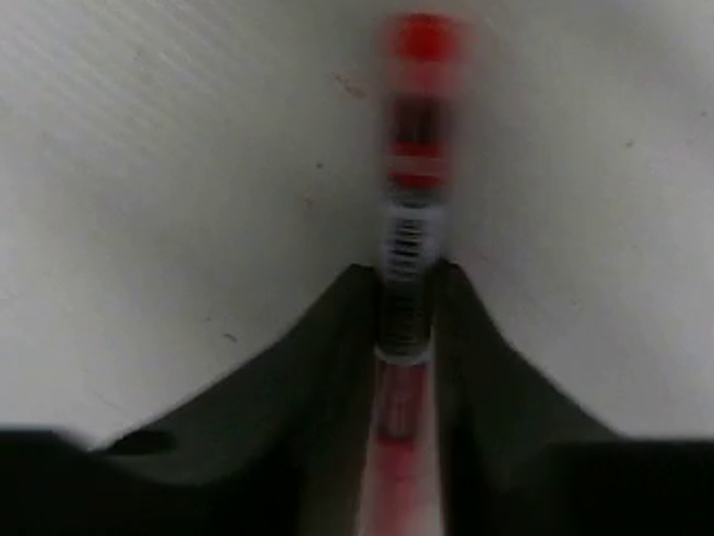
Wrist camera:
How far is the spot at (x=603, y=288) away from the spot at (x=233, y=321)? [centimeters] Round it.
7 cm.
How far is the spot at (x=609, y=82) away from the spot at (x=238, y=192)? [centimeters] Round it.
6 cm.
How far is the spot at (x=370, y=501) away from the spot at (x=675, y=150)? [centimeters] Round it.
9 cm.
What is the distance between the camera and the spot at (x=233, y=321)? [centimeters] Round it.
16 cm.
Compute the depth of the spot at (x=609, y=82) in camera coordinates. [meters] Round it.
0.13 m.
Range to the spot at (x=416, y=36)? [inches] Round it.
5 in.
